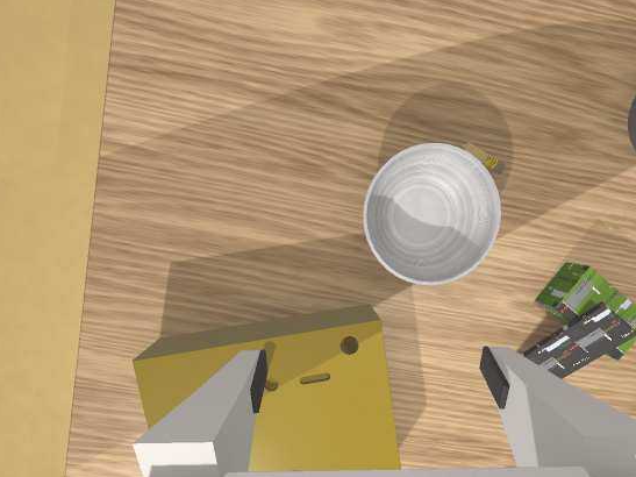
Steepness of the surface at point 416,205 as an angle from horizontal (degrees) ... 0
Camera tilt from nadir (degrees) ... 3
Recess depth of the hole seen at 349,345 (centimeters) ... 3
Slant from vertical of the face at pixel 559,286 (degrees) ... 0
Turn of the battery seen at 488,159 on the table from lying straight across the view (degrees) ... 29
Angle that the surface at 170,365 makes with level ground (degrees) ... 0
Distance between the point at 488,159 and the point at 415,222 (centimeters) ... 9
